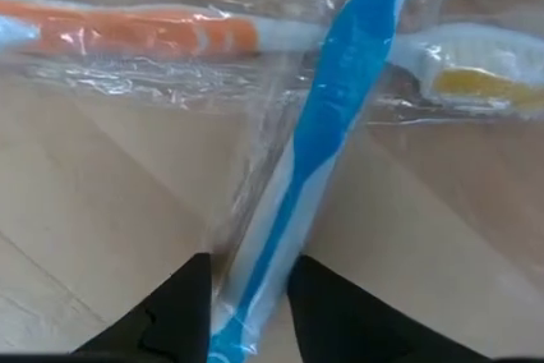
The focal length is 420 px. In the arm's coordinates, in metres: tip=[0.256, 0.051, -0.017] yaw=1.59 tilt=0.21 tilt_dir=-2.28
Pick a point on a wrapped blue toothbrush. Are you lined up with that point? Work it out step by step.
Wrapped blue toothbrush: pixel (346, 110)
Spot straight below the gripper: (252, 269)
Gap right in the picture ~ 0.019 m
Gap up in the picture ~ 0.042 m
Picture right, in the arm's axes = (cos(yaw), sin(yaw)) = (cos(1.59), sin(1.59)) = (-0.019, 1.000)
Picture up, in the arm's axes = (-sin(yaw), cos(yaw)) = (-1.000, -0.019)
Move = gap right * picture right + gap up * picture up = 0.019 * (-0.019, 1.000) + 0.042 * (-1.000, -0.019) = (-0.042, 0.018) m
Target = tip + move = (0.256, 0.051) + (-0.042, 0.018) = (0.214, 0.069) m
Length of the move = sqrt((-0.042)**2 + 0.018**2) = 0.046 m
Lined up (within 0.02 m)? 0.046 >= 0.02, so no
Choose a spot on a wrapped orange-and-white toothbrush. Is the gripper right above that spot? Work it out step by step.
Wrapped orange-and-white toothbrush: pixel (86, 26)
Spot straight below the gripper: (252, 269)
Gap right in the picture ~ -0.037 m
Gap up in the picture ~ 0.060 m
Picture right, in the arm's axes = (cos(yaw), sin(yaw)) = (cos(1.59), sin(1.59)) = (-0.019, 1.000)
Picture up, in the arm's axes = (-sin(yaw), cos(yaw)) = (-1.000, -0.019)
Move = gap right * picture right + gap up * picture up = -0.037 * (-0.019, 1.000) + 0.060 * (-1.000, -0.019) = (-0.059, -0.038) m
Target = tip + move = (0.256, 0.051) + (-0.059, -0.038) = (0.197, 0.013) m
Length of the move = sqrt((-0.059)**2 + (-0.038)**2) = 0.070 m
Lined up (within 0.02 m)? 0.070 >= 0.02, so no
